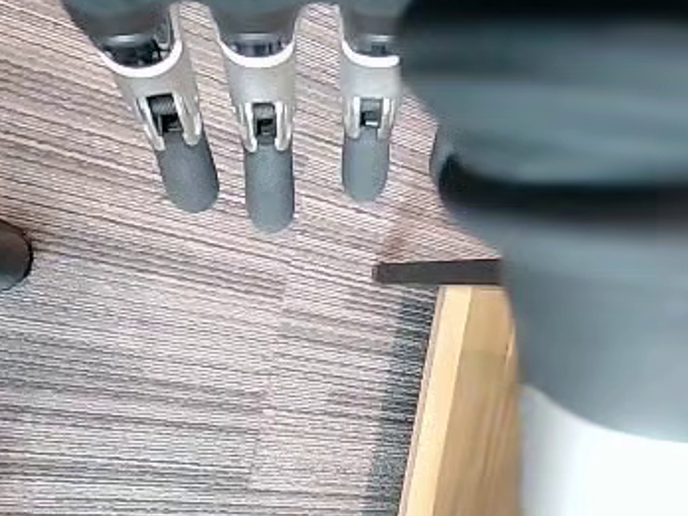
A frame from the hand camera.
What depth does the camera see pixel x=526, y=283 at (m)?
0.090
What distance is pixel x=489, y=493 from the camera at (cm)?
54.0
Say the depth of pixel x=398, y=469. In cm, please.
65.6
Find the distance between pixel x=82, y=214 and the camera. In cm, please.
50.5
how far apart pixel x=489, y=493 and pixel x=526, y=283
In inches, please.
20.0
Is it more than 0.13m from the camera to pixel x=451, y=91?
nope
